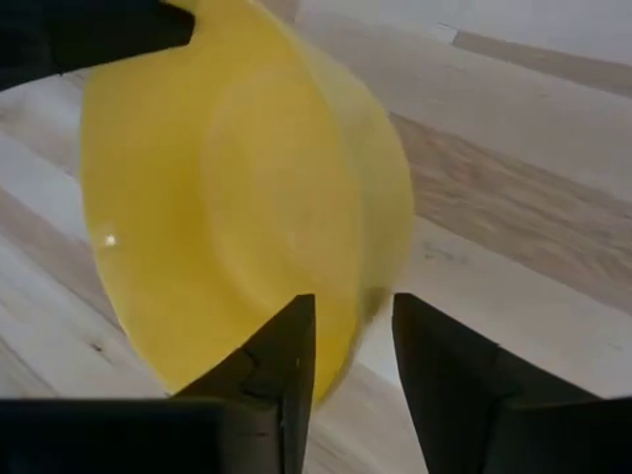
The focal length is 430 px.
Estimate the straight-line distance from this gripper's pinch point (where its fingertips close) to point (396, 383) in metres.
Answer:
0.14

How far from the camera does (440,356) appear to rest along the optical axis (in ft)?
0.25

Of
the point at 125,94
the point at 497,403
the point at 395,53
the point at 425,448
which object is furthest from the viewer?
the point at 395,53

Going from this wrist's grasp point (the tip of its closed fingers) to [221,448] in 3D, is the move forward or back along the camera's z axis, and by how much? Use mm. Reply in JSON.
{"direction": "back", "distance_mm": 73}

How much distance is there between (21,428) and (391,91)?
0.24 meters

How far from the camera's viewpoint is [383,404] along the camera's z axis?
0.757 feet

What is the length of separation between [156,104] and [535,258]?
0.18 m

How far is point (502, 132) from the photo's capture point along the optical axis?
0.709ft

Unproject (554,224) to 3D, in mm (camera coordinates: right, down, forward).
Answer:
(115, -6, 204)

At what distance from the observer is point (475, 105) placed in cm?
22.2

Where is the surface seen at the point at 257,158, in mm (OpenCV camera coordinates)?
(-21, -28, 153)

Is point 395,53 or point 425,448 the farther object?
point 395,53

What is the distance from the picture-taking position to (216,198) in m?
0.17

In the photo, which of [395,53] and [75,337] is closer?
[395,53]

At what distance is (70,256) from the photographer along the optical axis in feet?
1.10

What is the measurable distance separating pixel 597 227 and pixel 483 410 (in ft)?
0.58

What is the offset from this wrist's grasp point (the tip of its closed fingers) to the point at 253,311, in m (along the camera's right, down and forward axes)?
(-0.034, 0.008, 0.051)

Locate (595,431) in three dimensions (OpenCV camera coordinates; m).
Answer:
(0.027, 0.019, 0.040)

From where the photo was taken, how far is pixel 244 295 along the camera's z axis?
0.16m

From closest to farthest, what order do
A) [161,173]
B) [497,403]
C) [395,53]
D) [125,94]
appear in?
1. [497,403]
2. [125,94]
3. [161,173]
4. [395,53]

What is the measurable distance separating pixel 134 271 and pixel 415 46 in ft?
0.62

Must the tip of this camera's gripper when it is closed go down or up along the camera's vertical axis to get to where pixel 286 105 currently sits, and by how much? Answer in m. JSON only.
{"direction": "up", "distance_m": 0.063}

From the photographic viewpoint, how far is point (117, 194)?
0.507 feet

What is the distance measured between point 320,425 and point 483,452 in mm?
200

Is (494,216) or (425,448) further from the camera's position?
(494,216)

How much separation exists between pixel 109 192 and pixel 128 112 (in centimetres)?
3.1

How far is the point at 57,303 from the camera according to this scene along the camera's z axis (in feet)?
1.11
